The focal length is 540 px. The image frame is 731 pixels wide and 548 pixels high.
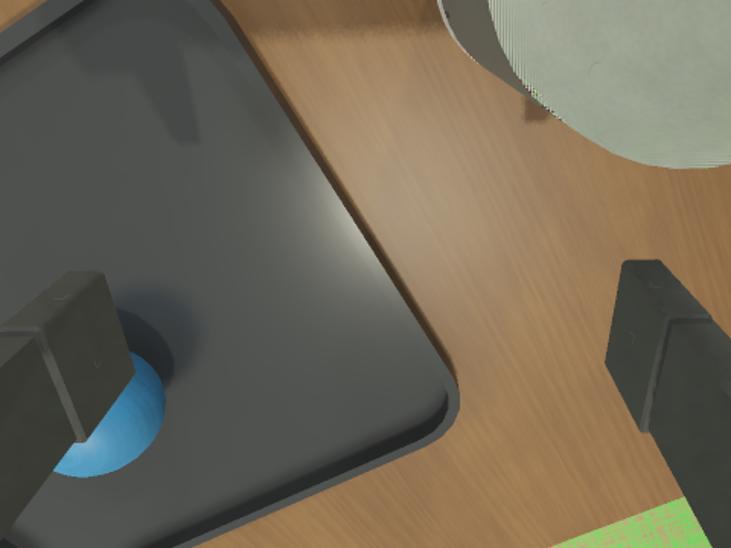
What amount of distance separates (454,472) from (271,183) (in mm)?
148

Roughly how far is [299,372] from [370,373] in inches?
1.07

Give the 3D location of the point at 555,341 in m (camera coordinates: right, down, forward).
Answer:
(0.073, 0.026, 0.203)

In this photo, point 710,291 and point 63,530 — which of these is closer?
point 710,291

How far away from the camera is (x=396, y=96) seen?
0.539 feet

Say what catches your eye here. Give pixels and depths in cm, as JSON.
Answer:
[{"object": "tray", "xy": [186, 258], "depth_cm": 18.9}]

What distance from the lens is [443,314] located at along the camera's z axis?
7.82 inches

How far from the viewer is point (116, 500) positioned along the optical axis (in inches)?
9.56

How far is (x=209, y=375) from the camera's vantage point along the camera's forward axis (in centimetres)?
21.1

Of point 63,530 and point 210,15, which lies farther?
point 63,530

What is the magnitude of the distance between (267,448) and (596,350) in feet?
0.456

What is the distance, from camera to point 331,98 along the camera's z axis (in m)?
0.166

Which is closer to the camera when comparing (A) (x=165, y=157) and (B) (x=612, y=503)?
(A) (x=165, y=157)

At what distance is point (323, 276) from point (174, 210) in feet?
0.172

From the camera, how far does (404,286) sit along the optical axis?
0.637 feet

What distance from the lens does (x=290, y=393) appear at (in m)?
0.214

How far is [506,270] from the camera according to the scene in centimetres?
19.0

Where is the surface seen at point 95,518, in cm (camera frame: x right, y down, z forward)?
(-11.8, 10.7, 24.8)
